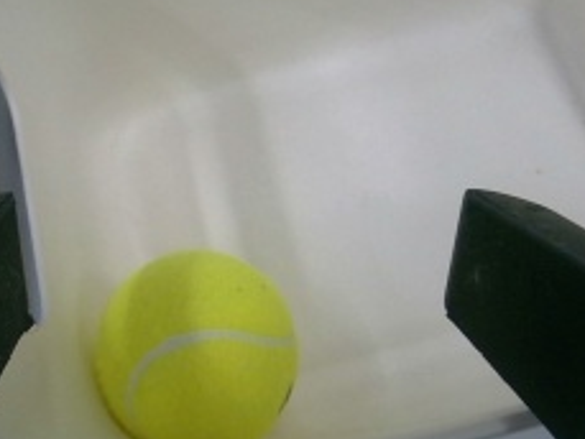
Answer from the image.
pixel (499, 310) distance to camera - 9.7 centimetres
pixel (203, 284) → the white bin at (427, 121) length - 14.5 centimetres
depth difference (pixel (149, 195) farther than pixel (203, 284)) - 6.7 centimetres
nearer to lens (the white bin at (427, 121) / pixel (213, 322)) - pixel (213, 322)
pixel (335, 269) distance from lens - 24.3 centimetres
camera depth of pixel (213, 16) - 23.8 centimetres
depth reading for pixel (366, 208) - 25.5 centimetres
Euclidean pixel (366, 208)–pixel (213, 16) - 10.7 centimetres
